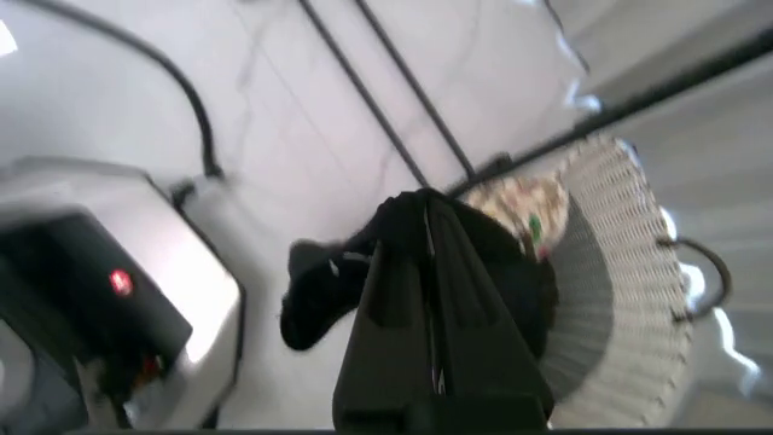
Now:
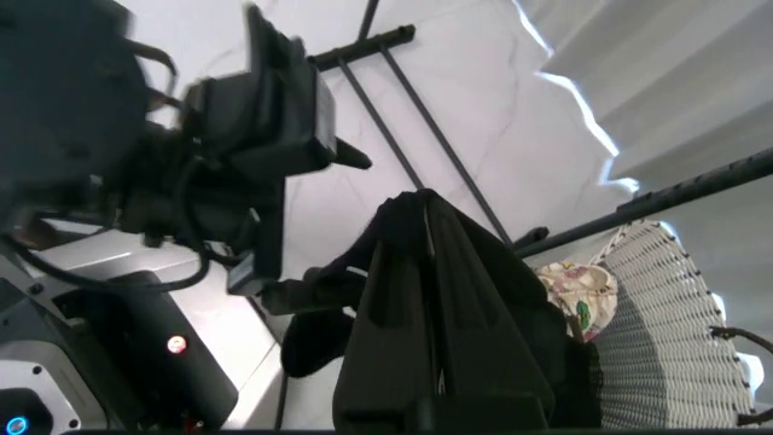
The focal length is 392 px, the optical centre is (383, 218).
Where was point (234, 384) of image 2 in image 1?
[186, 318]
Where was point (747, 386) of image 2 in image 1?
[685, 292]
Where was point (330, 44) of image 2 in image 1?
out of view
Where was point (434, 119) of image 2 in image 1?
[391, 41]
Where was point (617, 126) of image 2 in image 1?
[587, 44]
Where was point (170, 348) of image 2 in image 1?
[115, 286]
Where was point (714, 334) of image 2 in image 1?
[659, 244]
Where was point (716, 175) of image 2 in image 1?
[669, 81]
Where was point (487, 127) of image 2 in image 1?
[448, 49]
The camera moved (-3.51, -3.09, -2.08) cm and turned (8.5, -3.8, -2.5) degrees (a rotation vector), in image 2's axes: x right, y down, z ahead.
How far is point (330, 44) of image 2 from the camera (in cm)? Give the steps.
Match in image 1: out of view, so can't triangulate
Depth ≈ 113.4 cm
